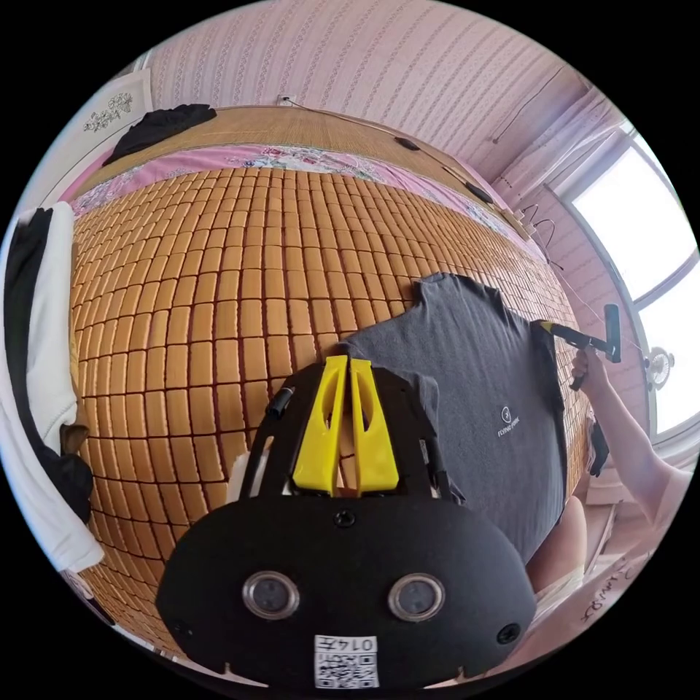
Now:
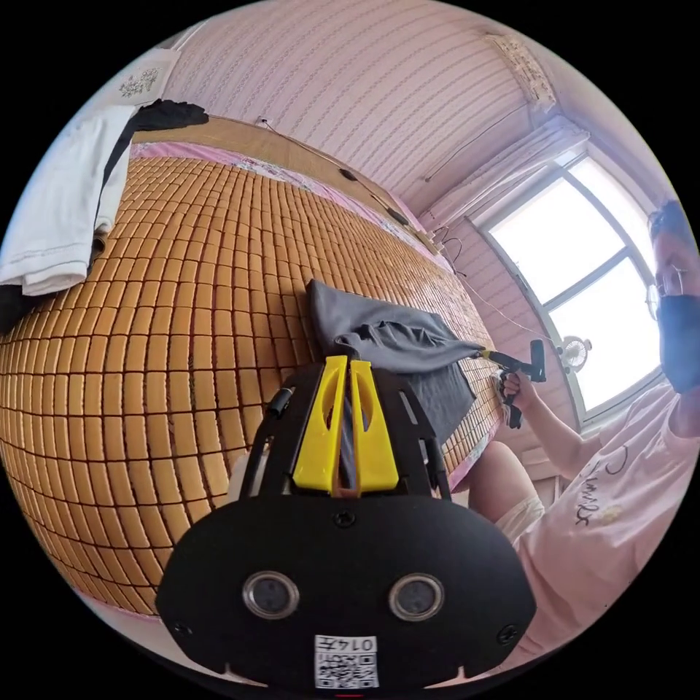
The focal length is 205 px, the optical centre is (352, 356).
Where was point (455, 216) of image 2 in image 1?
[534, 184]
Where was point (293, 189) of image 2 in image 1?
[345, 181]
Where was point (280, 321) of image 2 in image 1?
hidden
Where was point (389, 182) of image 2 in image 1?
[452, 146]
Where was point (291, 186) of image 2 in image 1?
[341, 176]
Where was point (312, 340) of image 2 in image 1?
hidden
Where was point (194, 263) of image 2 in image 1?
[206, 439]
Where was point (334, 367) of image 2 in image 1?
moved
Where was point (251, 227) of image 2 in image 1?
[287, 299]
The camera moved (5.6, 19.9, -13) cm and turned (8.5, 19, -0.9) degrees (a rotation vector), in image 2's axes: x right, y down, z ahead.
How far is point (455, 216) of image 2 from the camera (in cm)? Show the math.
Match in image 1: (534, 184)
Lens distortion: too large to triangulate
Depth ~ 149.5 cm
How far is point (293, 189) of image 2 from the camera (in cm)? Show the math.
Match in image 1: (345, 181)
Lens distortion: too large to triangulate
Depth ~ 46.5 cm
